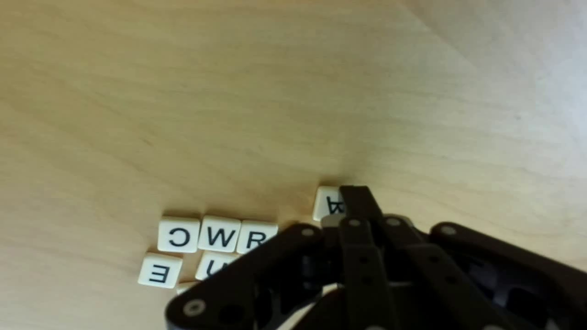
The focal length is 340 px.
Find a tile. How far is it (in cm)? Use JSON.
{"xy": [162, 266], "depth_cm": 16.9}
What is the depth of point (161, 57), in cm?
13.1
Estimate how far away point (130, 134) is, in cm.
14.2
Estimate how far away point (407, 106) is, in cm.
15.9
